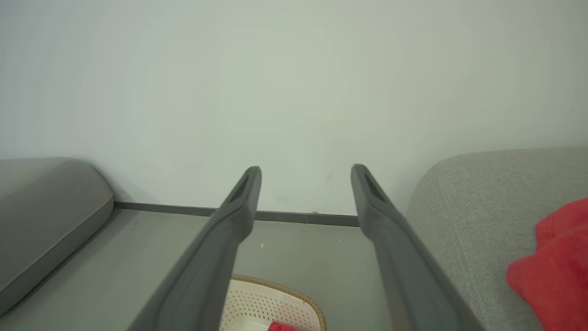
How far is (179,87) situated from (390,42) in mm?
541

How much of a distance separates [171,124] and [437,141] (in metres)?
0.75

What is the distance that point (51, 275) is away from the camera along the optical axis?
83.1cm

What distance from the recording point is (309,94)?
1.740 feet

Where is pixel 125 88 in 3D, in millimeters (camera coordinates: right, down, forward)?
(-528, -230, 687)

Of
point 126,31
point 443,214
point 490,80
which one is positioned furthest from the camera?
point 126,31

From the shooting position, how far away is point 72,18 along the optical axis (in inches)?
23.59

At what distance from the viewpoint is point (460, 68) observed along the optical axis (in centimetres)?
41.7

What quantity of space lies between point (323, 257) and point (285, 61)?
1.800 feet

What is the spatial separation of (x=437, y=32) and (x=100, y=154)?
1218 mm

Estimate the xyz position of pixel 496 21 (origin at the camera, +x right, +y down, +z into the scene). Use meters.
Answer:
(0.335, -0.236, 0.362)

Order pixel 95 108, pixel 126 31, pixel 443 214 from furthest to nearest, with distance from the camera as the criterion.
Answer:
pixel 95 108 > pixel 126 31 > pixel 443 214

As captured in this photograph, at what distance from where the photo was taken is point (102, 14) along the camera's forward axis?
0.57 metres

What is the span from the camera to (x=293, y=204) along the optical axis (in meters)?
0.77

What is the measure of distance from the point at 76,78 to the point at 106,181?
51.3 centimetres

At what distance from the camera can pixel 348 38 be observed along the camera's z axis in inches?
17.52

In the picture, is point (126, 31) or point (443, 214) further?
point (126, 31)

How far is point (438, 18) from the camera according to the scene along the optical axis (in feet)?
1.27

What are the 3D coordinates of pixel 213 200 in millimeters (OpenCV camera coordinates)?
(-316, 144, 876)

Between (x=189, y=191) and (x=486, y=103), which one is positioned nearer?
(x=486, y=103)

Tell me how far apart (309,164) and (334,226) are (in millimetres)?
257

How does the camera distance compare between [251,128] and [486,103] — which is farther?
[251,128]

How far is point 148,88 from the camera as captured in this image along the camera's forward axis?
660 millimetres
